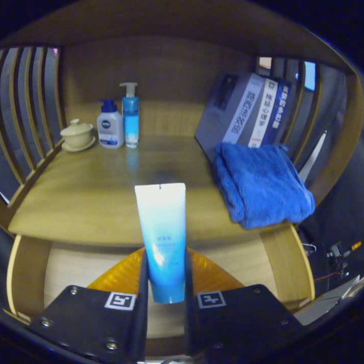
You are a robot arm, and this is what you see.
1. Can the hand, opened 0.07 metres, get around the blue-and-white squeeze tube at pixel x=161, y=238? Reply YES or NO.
YES.
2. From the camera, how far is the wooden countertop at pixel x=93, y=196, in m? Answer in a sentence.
From where the picture was taken, the wooden countertop at pixel x=93, y=196 is about 0.251 metres away.
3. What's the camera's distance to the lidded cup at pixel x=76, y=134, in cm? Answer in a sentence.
Looking through the camera, the lidded cup at pixel x=76, y=134 is about 31.7 centimetres away.
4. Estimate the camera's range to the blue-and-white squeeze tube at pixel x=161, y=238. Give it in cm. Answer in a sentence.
From the lens, the blue-and-white squeeze tube at pixel x=161, y=238 is about 10.8 centimetres away.
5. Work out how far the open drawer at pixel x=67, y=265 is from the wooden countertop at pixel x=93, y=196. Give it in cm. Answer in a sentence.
The distance separating the open drawer at pixel x=67, y=265 and the wooden countertop at pixel x=93, y=196 is roughly 18.1 centimetres.
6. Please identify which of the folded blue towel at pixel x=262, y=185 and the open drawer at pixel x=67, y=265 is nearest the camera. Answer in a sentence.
Comparing how far the folded blue towel at pixel x=262, y=185 and the open drawer at pixel x=67, y=265 are from the camera, the nearer is the folded blue towel.
